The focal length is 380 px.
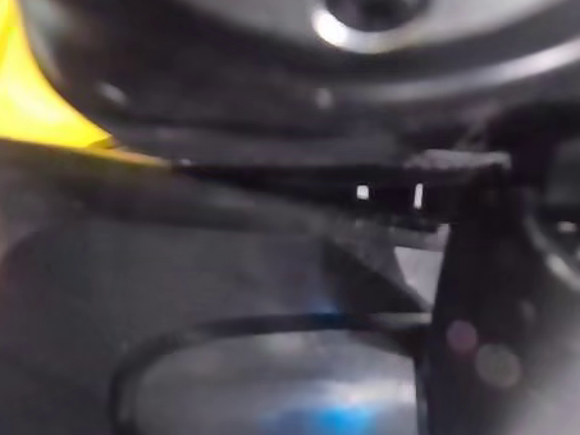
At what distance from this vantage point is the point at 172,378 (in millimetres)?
96

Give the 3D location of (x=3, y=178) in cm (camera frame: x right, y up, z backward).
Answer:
(-6.2, 0.8, -9.8)

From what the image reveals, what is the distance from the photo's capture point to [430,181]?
0.073 metres

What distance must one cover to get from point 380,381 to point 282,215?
50 millimetres

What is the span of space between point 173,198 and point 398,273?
59 millimetres

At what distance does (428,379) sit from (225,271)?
5.5 centimetres

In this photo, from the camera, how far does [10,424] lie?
94mm

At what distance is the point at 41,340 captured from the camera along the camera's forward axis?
100 millimetres

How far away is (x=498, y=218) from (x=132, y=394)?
0.304ft

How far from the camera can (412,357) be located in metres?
0.092

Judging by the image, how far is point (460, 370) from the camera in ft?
0.214

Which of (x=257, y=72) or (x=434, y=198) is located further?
(x=434, y=198)

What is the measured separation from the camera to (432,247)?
0.093 metres

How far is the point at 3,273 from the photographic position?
0.101m

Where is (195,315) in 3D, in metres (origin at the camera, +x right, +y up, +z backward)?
(-0.023, -0.025, -0.098)

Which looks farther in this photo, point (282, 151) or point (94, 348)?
point (94, 348)

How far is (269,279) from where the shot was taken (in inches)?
3.86

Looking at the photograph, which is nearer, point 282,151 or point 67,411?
point 282,151

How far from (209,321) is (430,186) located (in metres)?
0.062

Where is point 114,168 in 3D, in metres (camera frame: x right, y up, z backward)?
(-0.040, 0.011, -0.100)

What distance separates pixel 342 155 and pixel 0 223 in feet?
0.273
